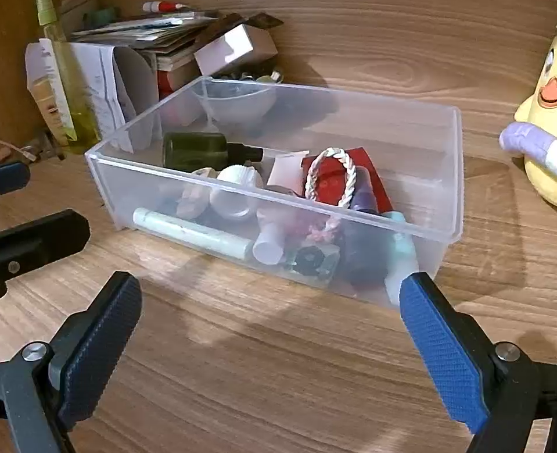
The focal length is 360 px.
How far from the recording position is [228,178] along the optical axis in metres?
0.27

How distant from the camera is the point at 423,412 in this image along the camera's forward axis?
164 mm

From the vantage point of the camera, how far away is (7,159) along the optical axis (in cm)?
41.8

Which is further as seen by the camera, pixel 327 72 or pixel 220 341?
pixel 327 72

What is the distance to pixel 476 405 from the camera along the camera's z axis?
0.210 ft

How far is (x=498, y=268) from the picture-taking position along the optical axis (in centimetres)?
22.7

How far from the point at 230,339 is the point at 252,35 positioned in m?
0.31

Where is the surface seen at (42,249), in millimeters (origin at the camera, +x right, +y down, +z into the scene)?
(-90, 11, 116)

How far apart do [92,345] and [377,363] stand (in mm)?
160

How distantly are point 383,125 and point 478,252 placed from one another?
0.452 feet

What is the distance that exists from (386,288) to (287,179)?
0.14 m

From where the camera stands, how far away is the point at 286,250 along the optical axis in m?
0.22

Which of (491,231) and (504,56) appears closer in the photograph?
(491,231)

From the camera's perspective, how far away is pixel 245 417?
174 mm

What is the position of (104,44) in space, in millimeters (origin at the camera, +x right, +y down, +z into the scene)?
(-190, -193, 320)

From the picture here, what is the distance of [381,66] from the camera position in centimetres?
37.1

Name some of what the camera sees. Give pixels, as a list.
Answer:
- clear plastic bin (446, 157)

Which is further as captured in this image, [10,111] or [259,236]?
[10,111]
